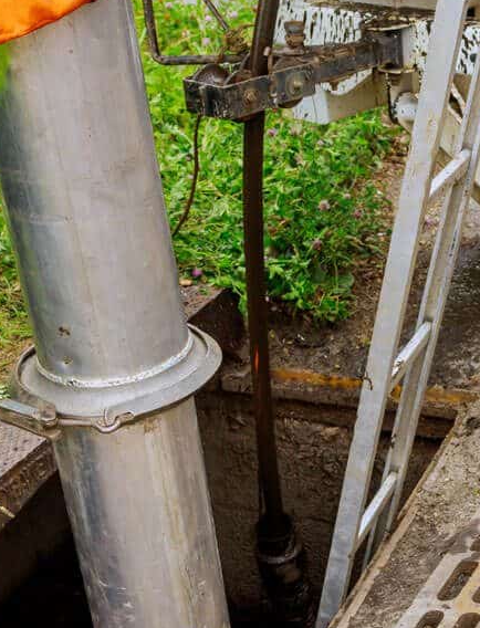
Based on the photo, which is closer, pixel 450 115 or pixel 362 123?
pixel 450 115

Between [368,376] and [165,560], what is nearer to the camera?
[165,560]

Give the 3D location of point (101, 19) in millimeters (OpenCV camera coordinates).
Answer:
(-223, -473, 1791)

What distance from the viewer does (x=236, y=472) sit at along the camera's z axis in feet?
12.2

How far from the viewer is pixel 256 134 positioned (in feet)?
8.15

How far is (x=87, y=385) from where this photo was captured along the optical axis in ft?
6.48

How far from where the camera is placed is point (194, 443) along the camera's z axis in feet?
7.05

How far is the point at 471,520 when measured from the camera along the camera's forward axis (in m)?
2.57

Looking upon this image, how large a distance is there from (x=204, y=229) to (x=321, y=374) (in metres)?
0.77

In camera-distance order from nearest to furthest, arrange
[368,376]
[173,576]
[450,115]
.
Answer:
[173,576]
[368,376]
[450,115]

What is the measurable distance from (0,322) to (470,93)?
5.16 feet

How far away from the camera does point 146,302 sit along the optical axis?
1955 mm

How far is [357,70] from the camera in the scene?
2733 mm

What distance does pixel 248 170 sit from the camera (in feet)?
8.22

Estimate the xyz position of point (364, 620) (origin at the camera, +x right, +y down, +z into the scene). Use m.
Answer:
(0.28, 0.68, 2.41)

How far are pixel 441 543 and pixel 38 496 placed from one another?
1.24 metres

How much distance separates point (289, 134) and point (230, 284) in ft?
3.88

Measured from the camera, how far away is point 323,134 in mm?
4497

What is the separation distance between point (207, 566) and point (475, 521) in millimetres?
688

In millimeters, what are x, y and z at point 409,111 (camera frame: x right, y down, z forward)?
(464, -554, 3040)

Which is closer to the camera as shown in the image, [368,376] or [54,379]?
[54,379]

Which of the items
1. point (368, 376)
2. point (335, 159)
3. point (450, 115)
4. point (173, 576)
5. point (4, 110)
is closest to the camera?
point (4, 110)

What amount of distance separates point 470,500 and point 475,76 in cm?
102
